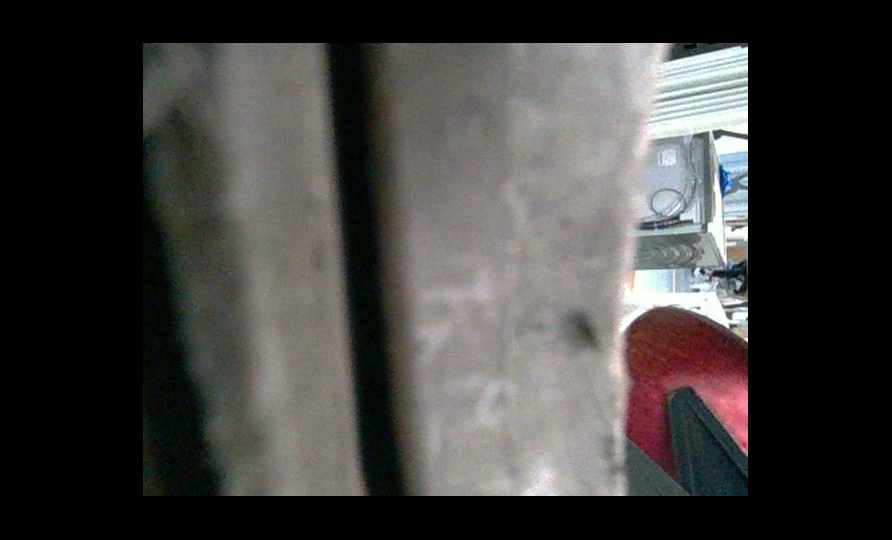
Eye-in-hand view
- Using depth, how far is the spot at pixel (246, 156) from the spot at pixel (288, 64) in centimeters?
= 1.0
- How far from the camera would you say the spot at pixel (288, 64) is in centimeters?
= 5.3
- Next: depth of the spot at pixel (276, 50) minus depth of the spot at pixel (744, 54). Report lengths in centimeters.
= -61.5
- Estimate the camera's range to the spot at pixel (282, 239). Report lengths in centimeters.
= 5.7
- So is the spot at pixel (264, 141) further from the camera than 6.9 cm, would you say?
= no
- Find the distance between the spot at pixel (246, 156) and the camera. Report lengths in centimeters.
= 5.3
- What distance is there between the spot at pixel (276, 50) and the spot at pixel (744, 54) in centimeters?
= 76.4
